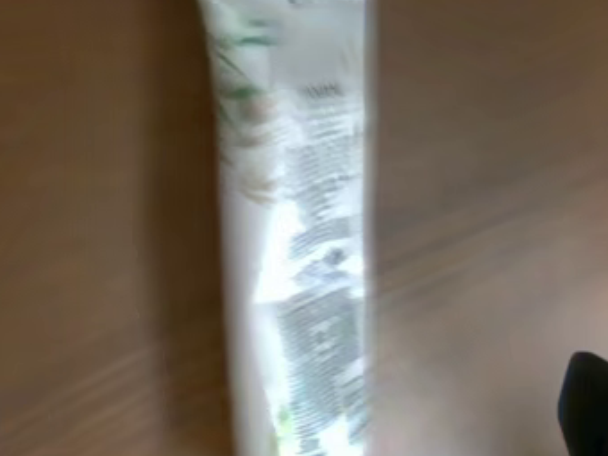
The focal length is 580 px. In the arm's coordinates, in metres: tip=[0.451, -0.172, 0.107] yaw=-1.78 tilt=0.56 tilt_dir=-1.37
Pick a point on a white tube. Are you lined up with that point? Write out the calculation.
White tube: pixel (287, 15)
Spot straight below the gripper: (100, 210)
Error right in the image: about 0.058 m
Error up in the image: about 0.063 m
Image right, in the arm's axes = (cos(yaw), sin(yaw)) = (cos(-1.78), sin(-1.78)) = (-0.208, -0.978)
Image up, in the arm's axes = (-sin(yaw), cos(yaw)) = (0.978, -0.208)
Move = error right * image right + error up * image up = 0.058 * (-0.208, -0.978) + 0.063 * (0.978, -0.208) = (0.050, -0.070) m
Target = tip + move = (0.451, -0.172) + (0.050, -0.070) = (0.501, -0.242) m
Distance to move = sqrt(0.050^2 + (-0.070)^2) = 0.086 m
Lined up (within 0.02 m)? 0.086 >= 0.02, so no
